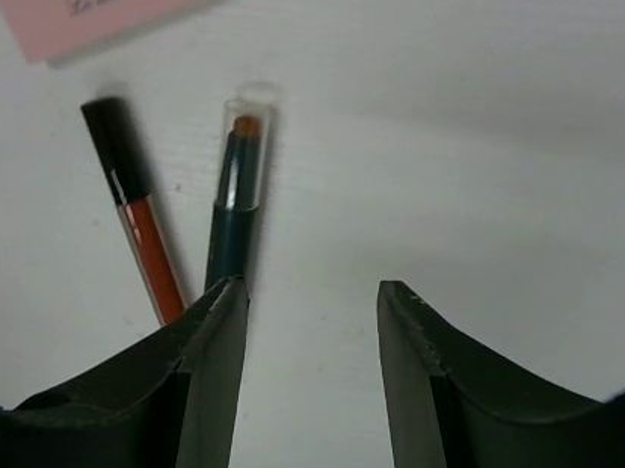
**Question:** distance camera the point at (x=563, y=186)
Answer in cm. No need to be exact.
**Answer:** 21 centimeters

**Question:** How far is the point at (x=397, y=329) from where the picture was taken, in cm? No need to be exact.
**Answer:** 11 centimeters

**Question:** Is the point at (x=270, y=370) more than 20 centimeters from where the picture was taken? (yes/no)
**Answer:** yes

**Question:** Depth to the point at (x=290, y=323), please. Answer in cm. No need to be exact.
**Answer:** 25 centimeters

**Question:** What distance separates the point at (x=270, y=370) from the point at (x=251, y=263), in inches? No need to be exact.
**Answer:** 2 inches

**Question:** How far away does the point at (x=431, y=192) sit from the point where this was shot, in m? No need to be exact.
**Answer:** 0.21 meters

